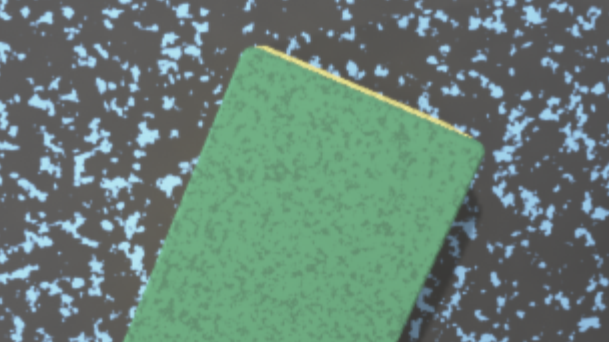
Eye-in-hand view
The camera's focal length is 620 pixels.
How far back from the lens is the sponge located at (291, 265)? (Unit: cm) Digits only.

16.7

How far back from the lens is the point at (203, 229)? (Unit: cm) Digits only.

16.5

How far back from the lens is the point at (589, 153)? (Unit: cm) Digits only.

20.0

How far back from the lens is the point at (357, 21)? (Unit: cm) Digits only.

19.1

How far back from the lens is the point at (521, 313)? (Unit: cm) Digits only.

21.1

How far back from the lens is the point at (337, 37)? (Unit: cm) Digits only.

19.2

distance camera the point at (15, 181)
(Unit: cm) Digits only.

20.2

